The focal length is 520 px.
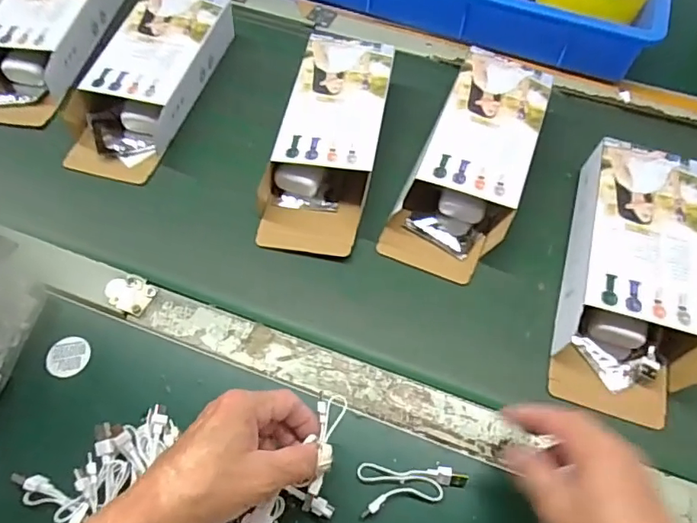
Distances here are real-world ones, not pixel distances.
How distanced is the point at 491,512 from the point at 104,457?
28.2 cm

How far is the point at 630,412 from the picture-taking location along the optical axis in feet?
1.397

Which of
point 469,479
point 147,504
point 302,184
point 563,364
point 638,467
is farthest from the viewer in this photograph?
point 302,184

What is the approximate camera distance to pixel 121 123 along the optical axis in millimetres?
564

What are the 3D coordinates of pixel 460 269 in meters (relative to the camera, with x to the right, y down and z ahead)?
(0.106, 0.008, 0.493)

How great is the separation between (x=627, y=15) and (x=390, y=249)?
0.447 meters

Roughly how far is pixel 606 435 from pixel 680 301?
0.173 meters

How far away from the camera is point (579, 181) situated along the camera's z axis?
0.537 m

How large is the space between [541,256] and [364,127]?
0.707ft

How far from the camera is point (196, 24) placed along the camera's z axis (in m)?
0.587

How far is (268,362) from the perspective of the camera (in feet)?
1.453

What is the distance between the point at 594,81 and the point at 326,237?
0.389 metres

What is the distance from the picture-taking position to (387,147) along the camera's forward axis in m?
0.572

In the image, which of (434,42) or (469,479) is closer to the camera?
(469,479)

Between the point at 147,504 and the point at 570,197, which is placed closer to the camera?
the point at 147,504

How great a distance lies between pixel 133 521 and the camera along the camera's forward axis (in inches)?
10.46

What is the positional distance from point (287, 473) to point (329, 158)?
0.288m

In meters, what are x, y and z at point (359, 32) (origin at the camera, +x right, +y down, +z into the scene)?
(0.014, -0.292, 0.663)

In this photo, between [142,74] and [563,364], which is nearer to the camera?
[563,364]

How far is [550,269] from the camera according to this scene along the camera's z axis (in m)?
0.499

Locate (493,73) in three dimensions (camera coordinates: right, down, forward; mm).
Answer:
(153, -199, 551)

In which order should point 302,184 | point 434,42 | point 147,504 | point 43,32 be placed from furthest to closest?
point 434,42
point 43,32
point 302,184
point 147,504

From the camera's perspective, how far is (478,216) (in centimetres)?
50.9
